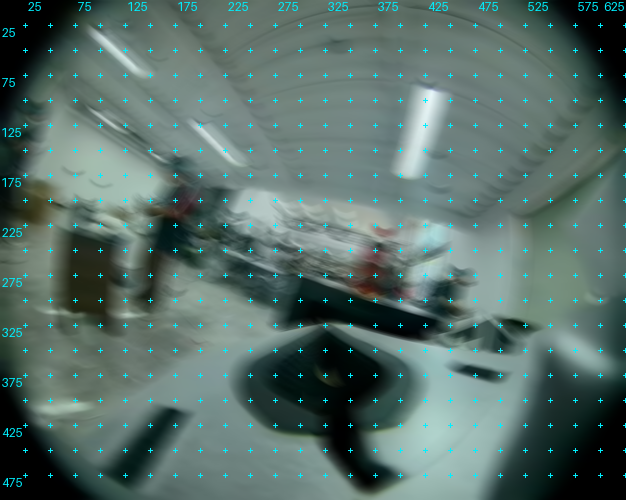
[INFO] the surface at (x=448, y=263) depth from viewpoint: 2.76 meters.
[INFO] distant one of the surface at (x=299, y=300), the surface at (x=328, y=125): The surface at (x=328, y=125).
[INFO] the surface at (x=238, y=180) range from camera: 3.63 meters.
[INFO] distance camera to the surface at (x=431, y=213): 2.40 meters.
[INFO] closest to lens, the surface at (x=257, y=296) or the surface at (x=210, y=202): The surface at (x=257, y=296).
